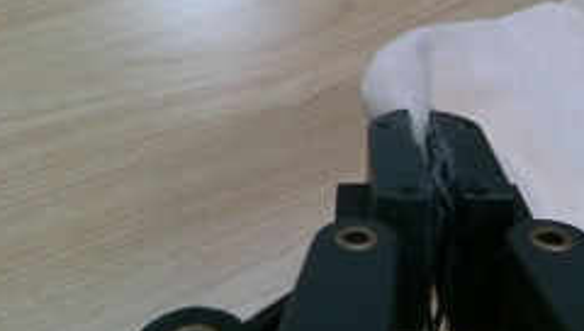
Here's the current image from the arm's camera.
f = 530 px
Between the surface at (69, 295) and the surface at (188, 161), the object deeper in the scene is the surface at (188, 161).
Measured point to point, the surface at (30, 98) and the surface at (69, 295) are 7.8 centimetres apart.
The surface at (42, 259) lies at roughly 16.5 centimetres from the camera.
